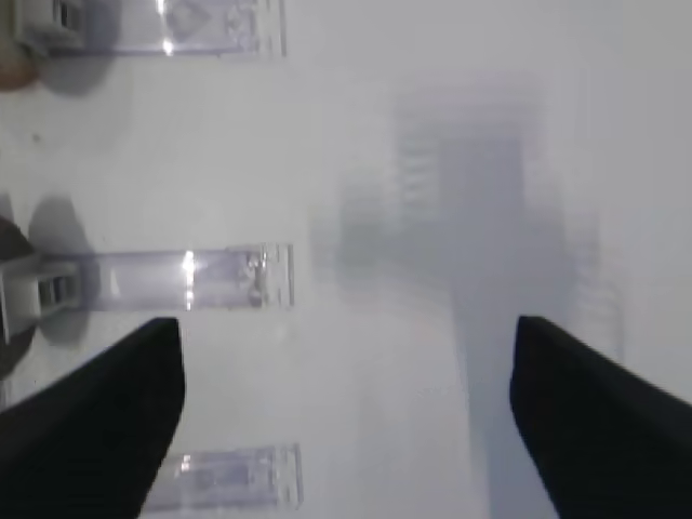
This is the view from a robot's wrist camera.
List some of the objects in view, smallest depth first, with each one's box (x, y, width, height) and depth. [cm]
brown round object: [0, 43, 38, 48], 25.9 cm
brown round object: [0, 217, 36, 164], 26.8 cm
clear plastic tube: [48, 0, 237, 57], 28.8 cm
clear plastic tube: [44, 244, 250, 66], 30.6 cm
clear plastic tube: [143, 444, 160, 69], 32.1 cm

